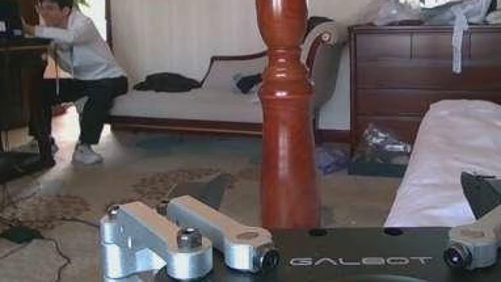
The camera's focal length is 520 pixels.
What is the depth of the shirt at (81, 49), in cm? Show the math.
Actual size ~ 32.6 cm
Edges: (60, 64), (101, 36)
Apparent size = sqrt((101 - 60)**2 + (64 - 36)**2) = 50 px
Distance from the camera = focal length * actual size / apparent size = 520 * 32.6 / 50 = 339.0 cm
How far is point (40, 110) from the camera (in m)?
3.274
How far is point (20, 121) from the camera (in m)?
3.809
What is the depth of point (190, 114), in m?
3.435
